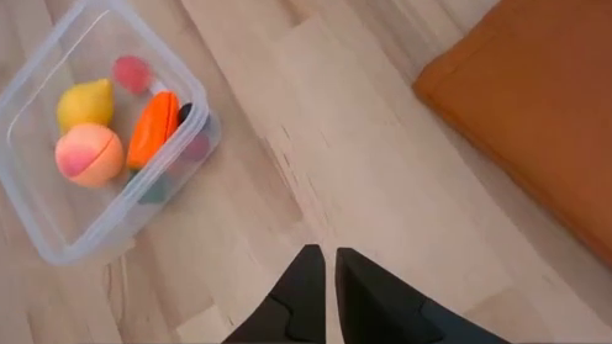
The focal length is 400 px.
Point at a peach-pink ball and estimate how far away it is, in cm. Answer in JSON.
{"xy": [89, 149], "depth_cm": 31.9}
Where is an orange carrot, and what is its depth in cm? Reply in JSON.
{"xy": [157, 123], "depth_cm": 31.4}
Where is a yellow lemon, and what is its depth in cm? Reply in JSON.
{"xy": [85, 105], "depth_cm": 33.8}
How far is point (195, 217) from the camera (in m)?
0.325
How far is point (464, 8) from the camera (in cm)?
28.0
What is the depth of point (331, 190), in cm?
29.0
